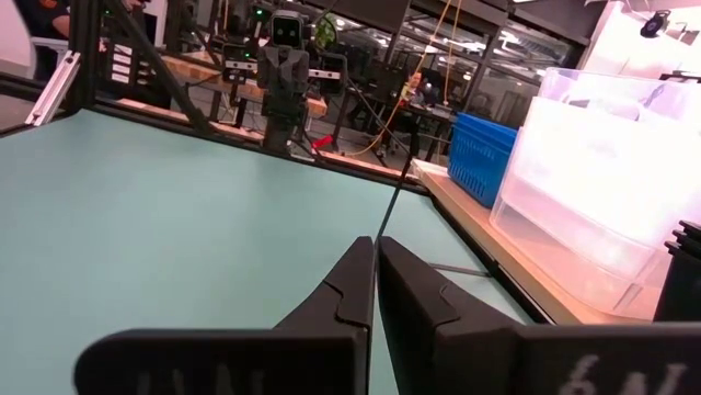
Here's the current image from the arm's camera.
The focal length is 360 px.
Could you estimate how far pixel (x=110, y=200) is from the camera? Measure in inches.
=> Maybe 16 inches.
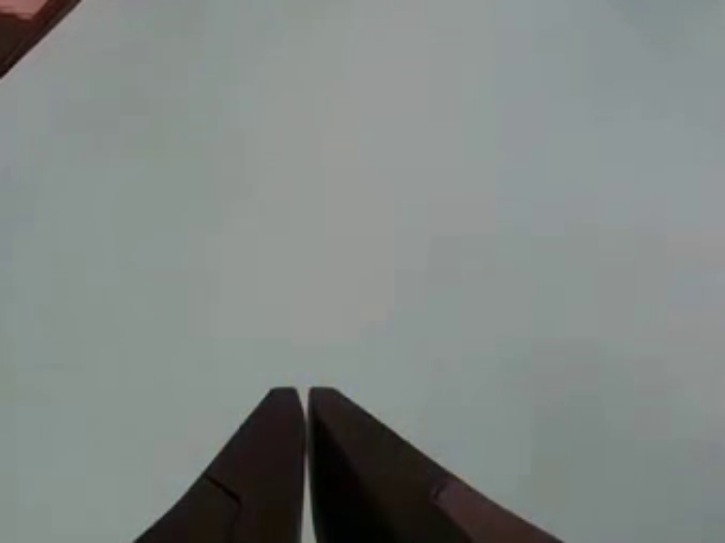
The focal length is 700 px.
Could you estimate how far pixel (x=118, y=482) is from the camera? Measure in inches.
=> Maybe 11 inches.
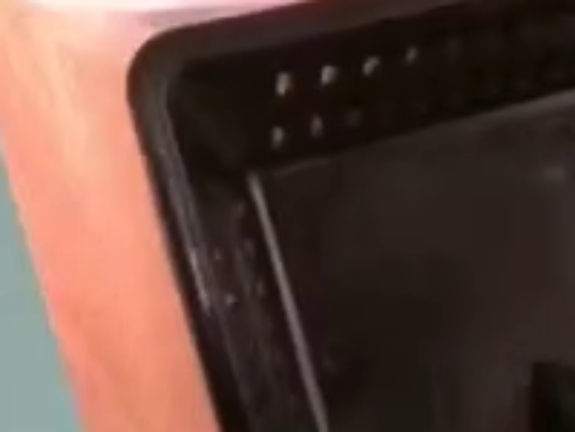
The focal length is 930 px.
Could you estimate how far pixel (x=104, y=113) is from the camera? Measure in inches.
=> Maybe 8 inches.
